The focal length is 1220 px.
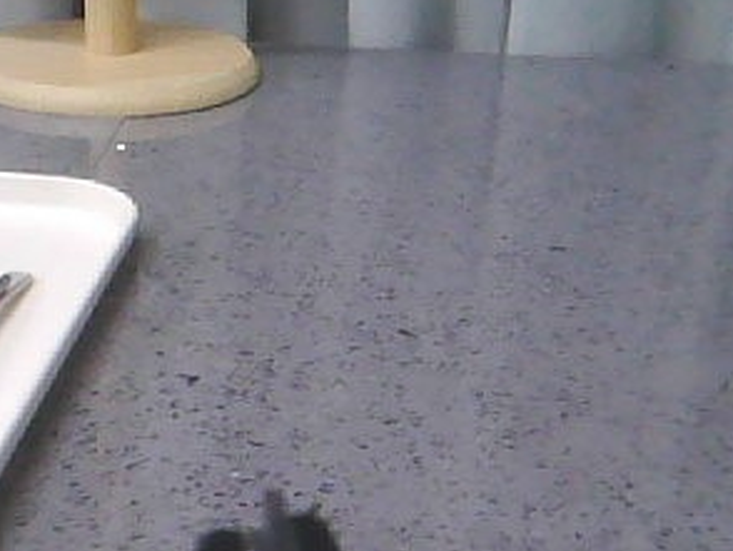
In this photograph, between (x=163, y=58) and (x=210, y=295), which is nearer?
(x=210, y=295)

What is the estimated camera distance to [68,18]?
2.300ft

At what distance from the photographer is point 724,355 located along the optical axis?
37.0 centimetres

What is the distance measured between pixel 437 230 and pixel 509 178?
6.8 cm

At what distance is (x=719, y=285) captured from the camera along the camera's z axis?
41.8 cm

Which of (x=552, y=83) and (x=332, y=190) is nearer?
(x=332, y=190)

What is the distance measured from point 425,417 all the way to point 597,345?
7.2 centimetres

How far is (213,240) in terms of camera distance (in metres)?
0.425

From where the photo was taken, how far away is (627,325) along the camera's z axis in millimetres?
385

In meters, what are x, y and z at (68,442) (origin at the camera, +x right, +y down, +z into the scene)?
(-0.074, 0.042, 0.300)

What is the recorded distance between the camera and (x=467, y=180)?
497 mm

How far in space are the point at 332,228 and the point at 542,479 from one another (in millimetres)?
167

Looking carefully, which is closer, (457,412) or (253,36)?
(457,412)

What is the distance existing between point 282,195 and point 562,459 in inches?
7.69

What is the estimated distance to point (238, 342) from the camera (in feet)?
1.166

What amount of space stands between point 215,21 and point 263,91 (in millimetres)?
102

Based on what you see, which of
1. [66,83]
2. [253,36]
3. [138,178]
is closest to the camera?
[138,178]

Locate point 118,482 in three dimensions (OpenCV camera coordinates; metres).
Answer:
(-0.059, 0.049, 0.286)

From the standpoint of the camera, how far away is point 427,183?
1.623 feet

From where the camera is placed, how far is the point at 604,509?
292 mm

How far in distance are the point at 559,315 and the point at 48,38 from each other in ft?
1.176

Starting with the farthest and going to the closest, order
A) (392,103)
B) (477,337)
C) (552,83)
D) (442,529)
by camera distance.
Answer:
(552,83) → (392,103) → (477,337) → (442,529)

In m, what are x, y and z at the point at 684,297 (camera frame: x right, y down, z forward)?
(0.101, 0.007, 0.405)
